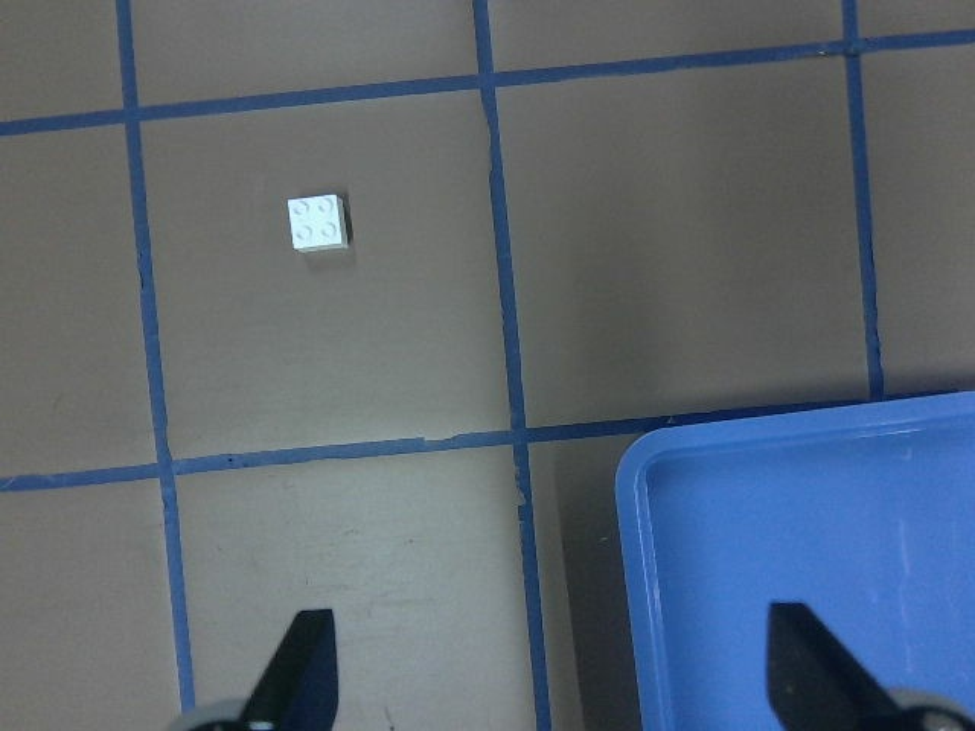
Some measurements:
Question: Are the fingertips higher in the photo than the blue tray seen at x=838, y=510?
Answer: No.

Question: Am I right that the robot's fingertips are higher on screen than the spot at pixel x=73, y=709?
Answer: Yes.

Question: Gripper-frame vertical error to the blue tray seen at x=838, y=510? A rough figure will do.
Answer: Down by 7 cm.

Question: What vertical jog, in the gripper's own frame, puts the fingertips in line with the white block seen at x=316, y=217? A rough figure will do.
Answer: Up by 12 cm.

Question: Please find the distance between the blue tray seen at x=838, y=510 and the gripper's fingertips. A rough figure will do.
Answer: 38 cm.

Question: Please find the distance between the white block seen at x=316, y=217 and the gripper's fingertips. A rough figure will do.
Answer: 36 cm.

